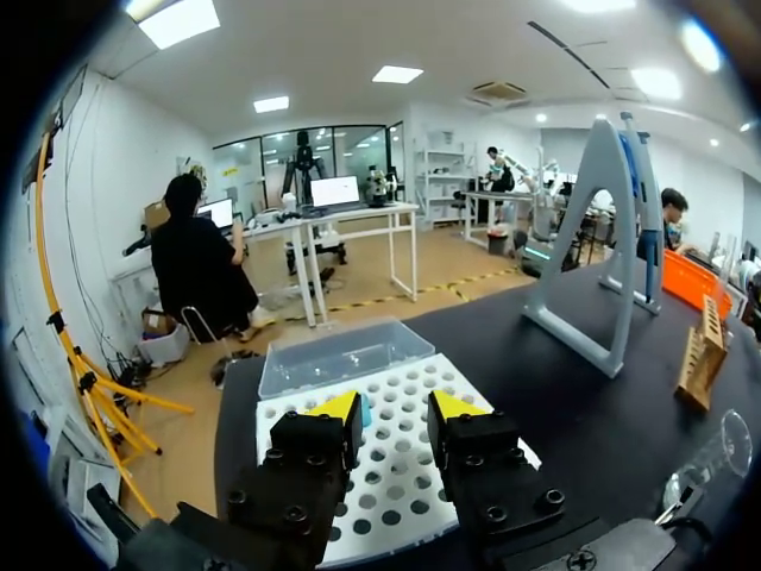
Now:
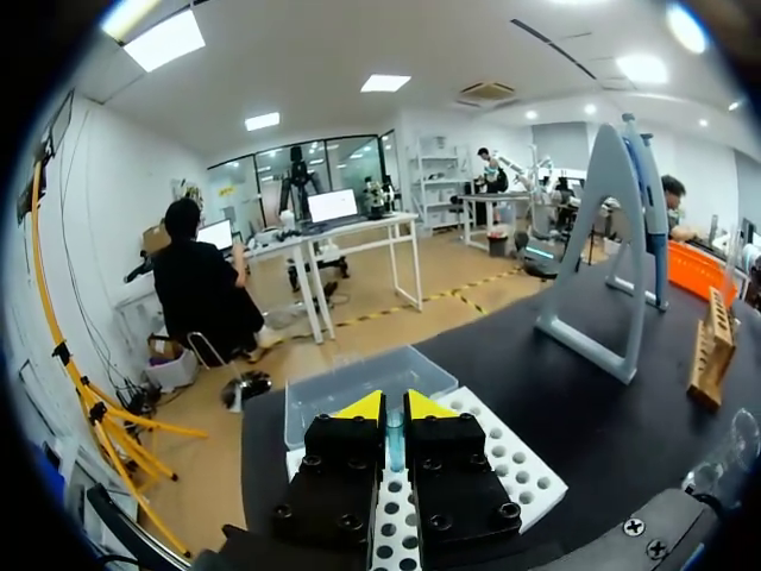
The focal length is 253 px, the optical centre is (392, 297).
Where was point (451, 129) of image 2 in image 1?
[459, 125]
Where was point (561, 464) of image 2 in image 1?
[539, 447]
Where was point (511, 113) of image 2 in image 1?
[522, 114]
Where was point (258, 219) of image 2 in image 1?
[260, 201]
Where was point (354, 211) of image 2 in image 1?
[356, 198]
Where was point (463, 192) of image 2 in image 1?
[466, 188]
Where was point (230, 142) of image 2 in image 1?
[237, 123]
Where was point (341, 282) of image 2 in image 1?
[338, 268]
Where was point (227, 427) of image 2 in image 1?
[213, 404]
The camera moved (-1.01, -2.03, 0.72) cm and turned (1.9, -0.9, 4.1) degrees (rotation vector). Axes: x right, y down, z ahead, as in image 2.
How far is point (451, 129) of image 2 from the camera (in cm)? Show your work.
In image 1: (459, 125)
Lens distortion: too large to triangulate
Depth ≈ 416.0 cm
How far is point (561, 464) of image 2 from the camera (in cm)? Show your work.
In image 1: (539, 447)
Lens distortion: too large to triangulate
Depth ≈ 13.9 cm
